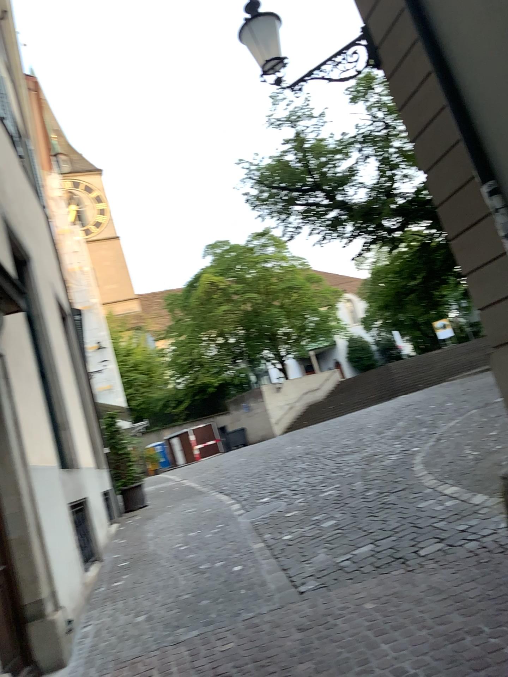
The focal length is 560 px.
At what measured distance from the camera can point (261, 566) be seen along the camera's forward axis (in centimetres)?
498

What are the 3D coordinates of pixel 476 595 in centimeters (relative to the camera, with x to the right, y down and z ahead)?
(135, 158, 344)

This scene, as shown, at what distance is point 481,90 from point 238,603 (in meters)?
4.15

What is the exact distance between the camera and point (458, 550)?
4.25 metres

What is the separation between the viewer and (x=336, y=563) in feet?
15.3

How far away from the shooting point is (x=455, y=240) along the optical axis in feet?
15.4

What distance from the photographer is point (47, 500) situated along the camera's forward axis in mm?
4730

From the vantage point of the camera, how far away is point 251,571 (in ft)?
16.2

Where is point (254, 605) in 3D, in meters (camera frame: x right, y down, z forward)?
(-0.01, 2.03, 4.26)

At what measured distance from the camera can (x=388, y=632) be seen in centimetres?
327

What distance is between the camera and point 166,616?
4.45m

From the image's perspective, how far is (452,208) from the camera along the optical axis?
4590 millimetres

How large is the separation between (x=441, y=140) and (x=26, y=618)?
16.0ft

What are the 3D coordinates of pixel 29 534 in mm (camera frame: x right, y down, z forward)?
(-1762, 1543, 4402)
